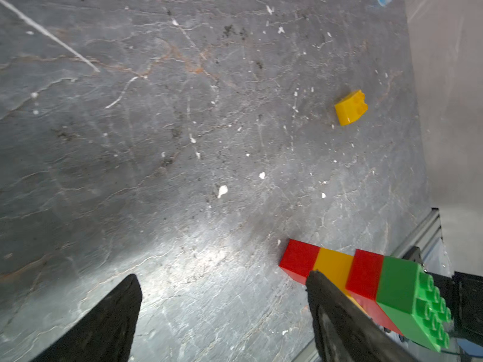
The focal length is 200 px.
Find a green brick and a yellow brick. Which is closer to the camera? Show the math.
Green brick: at (410, 299), depth ~ 12.4 cm
Yellow brick: at (351, 107), depth ~ 28.9 cm
Depths: 12.4 < 28.9
Answer: green brick
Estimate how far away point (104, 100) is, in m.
0.139
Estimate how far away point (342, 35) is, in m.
0.319
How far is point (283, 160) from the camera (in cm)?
23.1
